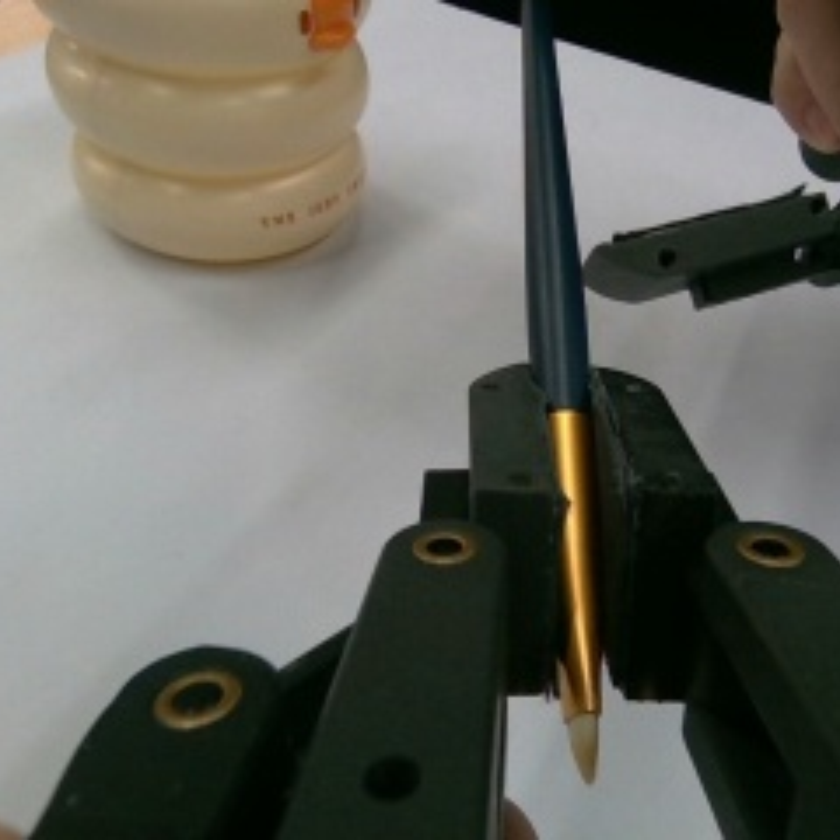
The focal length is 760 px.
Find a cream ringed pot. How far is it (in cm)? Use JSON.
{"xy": [211, 141], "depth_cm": 22.9}
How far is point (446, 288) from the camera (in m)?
0.276
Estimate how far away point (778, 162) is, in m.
0.374
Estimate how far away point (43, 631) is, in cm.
17.0
